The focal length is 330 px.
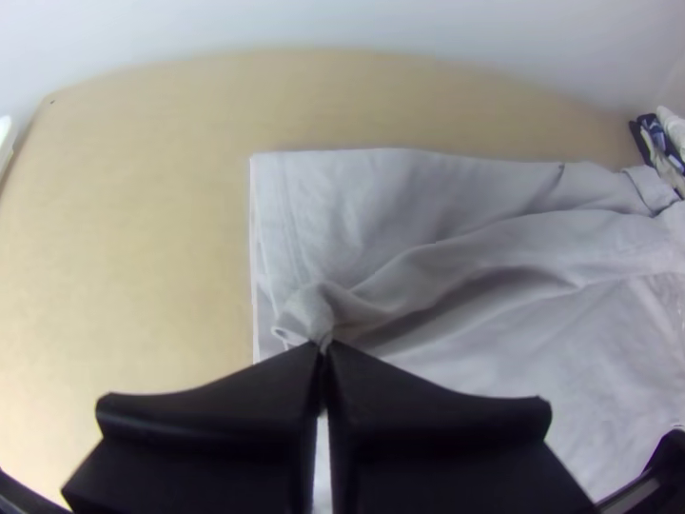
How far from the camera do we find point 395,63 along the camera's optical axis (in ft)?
1.073

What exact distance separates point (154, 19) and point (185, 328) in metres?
0.425

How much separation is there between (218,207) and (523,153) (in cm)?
28.8

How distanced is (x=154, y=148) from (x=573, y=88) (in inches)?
32.22

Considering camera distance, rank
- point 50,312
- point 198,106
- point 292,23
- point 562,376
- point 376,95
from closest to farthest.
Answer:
point 50,312, point 562,376, point 198,106, point 376,95, point 292,23

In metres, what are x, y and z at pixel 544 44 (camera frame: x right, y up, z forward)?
(0.401, 0.412, 0.447)

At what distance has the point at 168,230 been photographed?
0.180 meters

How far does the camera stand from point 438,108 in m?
0.291

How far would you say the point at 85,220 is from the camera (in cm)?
17.2

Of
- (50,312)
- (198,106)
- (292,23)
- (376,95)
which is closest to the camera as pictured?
(50,312)

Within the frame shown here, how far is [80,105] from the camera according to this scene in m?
0.228

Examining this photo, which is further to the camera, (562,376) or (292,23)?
(292,23)

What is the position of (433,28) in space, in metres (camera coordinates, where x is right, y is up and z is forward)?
(0.150, 0.361, 0.413)

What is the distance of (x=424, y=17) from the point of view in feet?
1.296

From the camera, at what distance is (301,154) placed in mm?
217

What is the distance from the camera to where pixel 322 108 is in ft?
0.846

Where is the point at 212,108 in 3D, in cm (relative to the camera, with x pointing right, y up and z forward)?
(-10.7, 12.6, 24.1)

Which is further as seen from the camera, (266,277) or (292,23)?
(292,23)

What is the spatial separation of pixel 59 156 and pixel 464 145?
1.179 ft

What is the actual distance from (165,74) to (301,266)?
261 millimetres

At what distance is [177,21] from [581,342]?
0.564 meters

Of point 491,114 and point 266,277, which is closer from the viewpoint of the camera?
point 266,277

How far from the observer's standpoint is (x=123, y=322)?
14.8cm
